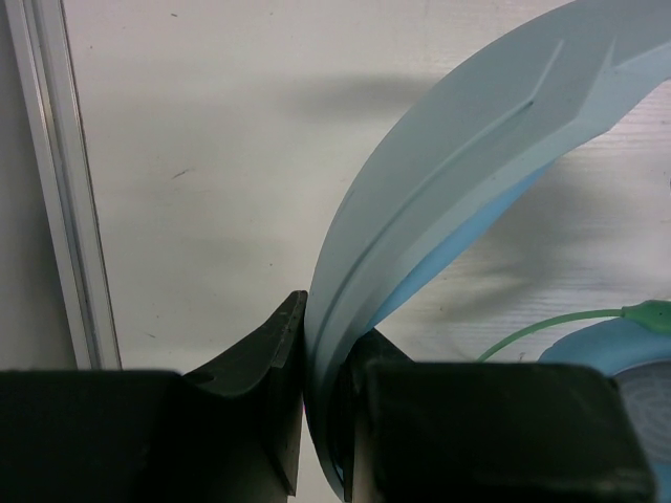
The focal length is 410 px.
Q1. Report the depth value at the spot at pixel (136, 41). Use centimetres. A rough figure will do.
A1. Close to 21 centimetres.

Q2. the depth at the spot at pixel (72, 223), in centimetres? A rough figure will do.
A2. It's 24 centimetres away.

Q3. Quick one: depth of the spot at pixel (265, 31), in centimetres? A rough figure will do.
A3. I'd estimate 21 centimetres.

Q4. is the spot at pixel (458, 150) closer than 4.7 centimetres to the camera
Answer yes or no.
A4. No

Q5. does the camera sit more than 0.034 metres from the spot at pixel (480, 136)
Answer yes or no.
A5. Yes

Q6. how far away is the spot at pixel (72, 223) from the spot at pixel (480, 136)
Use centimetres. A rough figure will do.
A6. ~25 centimetres

